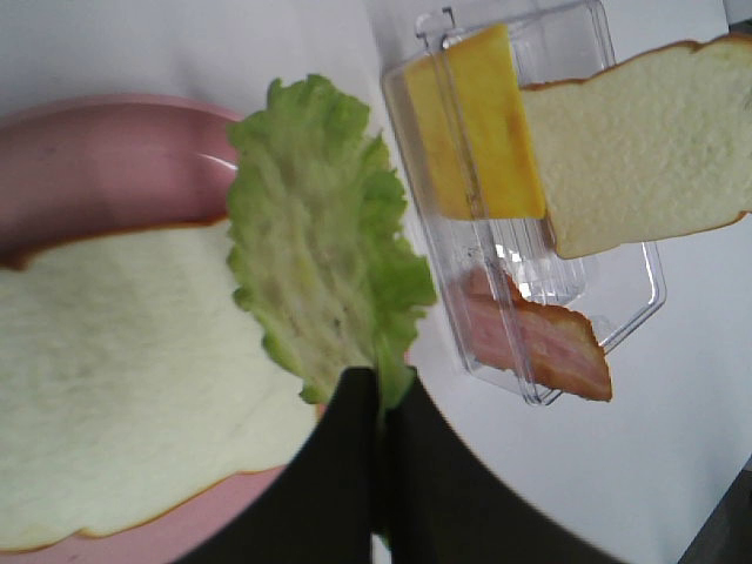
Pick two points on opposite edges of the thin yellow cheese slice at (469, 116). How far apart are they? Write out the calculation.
Real size ≈ 7.7 cm
Edges: (454, 45), (492, 218)
Size in pixels = √((492 - 454)² + (218 - 45)²) = 177 px
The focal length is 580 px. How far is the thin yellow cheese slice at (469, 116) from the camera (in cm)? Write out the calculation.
Distance = focal length · real size / size in pixels = 580 · 7.7 / 177 = 25.2 cm
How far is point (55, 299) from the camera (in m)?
0.182
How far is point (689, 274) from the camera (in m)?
0.483
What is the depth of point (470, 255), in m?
0.288
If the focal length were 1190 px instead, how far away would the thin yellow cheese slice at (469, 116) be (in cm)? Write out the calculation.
Distance = focal length · real size / size in pixels = 1190 · 7.7 / 177 = 51.8 cm
